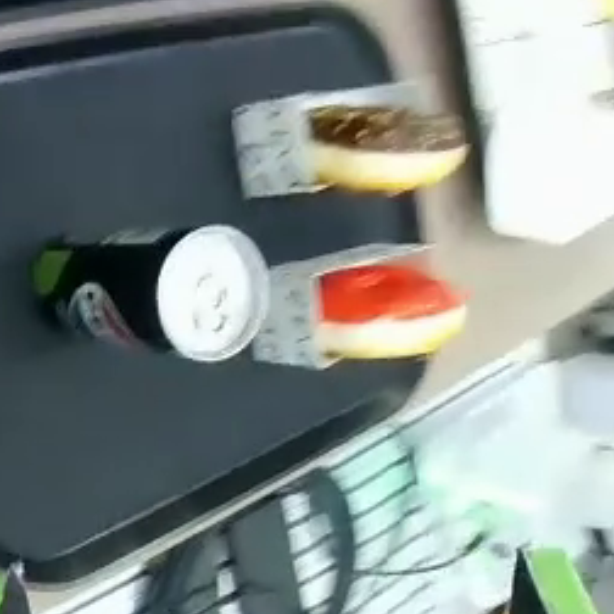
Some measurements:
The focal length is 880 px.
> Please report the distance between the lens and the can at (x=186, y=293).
The depth is 33.3 cm.
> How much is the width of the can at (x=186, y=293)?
Something like 4.5 cm.
